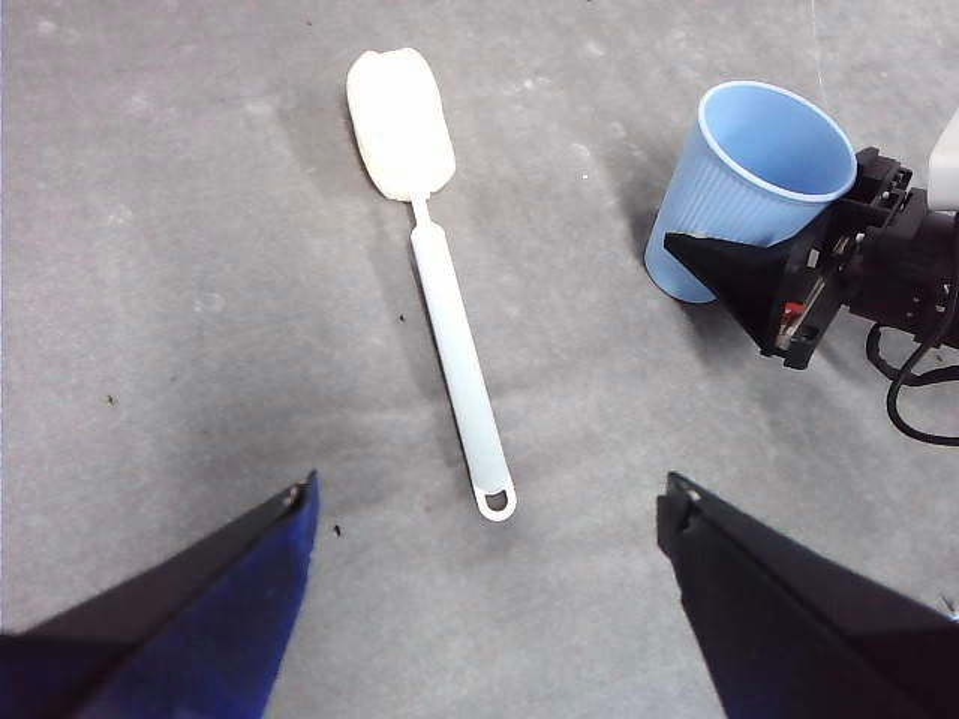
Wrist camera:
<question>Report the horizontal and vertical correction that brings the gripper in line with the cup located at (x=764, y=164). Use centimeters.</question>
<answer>15.0 cm to the right and 4.2 cm up.</answer>
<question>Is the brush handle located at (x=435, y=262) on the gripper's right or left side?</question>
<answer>Left.</answer>
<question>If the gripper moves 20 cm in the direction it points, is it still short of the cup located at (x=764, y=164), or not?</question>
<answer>Yes.</answer>
